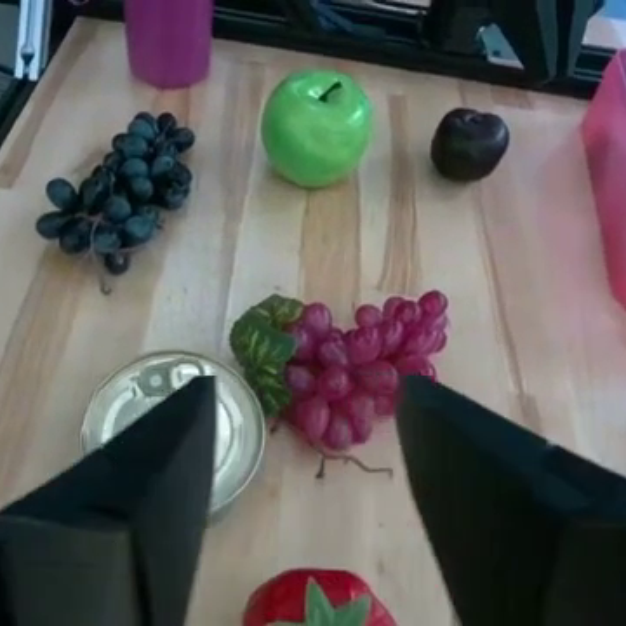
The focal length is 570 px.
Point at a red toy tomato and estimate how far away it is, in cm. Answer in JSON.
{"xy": [312, 597], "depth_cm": 21.5}
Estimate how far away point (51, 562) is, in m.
0.040
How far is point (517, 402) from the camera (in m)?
0.348
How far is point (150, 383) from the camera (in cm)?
28.3
